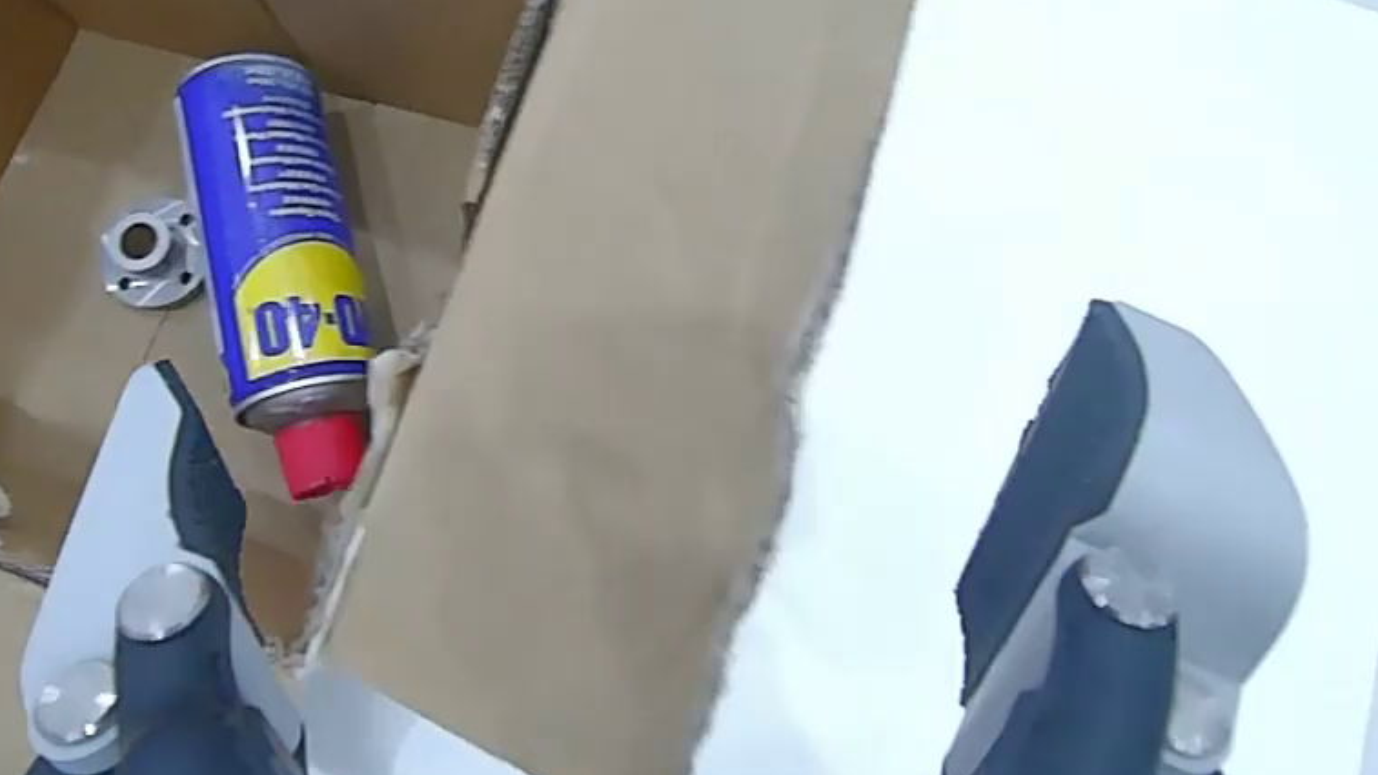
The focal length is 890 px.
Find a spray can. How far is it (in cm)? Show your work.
Pixel: (266, 190)
Edge pixels: (243, 54), (323, 491)
Span in the image = sqrt((323 - 243)^2 + (491 - 54)^2) = 444 px
Physical span: about 19.5 cm
Distance = focal length * physical span / span in the image = 890 * 19.5 / 444 = 39.1 cm
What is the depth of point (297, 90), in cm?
40.2
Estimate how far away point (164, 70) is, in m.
0.461
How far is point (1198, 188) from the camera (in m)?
0.439
